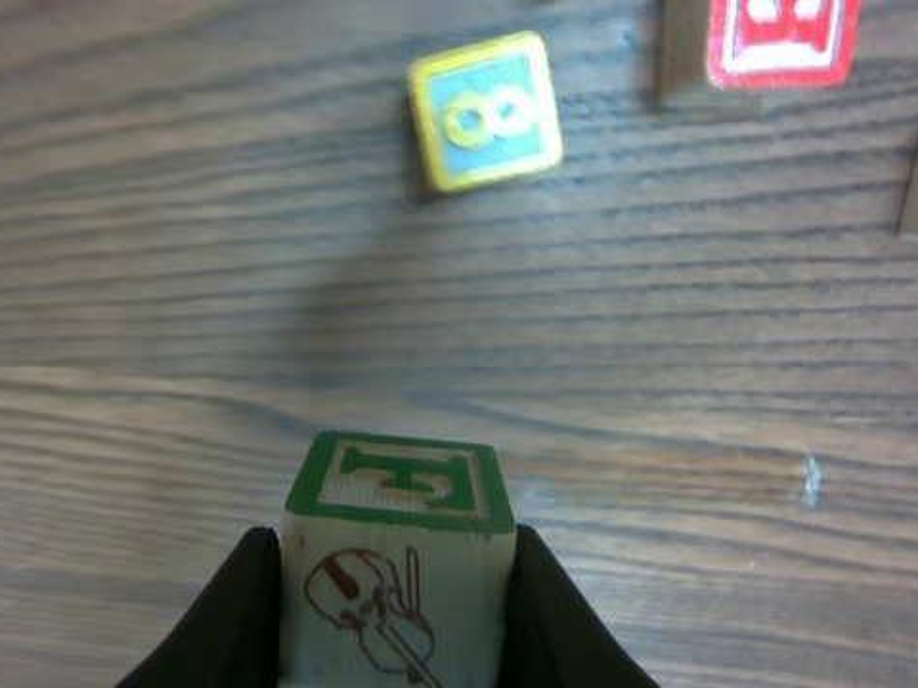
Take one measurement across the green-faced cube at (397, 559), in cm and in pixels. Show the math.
True size ~ 2.8 cm
Edges: (282, 559), (511, 559)
Apparent size = 511 - 282 = 229 px
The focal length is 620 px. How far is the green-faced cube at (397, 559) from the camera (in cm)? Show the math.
Depth = focal length * true size / apparent size = 620 * 2.8 / 229 = 7.6 cm
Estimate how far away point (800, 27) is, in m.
0.130
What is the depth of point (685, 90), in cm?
14.4
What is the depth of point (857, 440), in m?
0.178
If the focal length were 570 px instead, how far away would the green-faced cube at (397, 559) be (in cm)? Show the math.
Depth = focal length * true size / apparent size = 570 * 2.8 / 229 = 7.0 cm
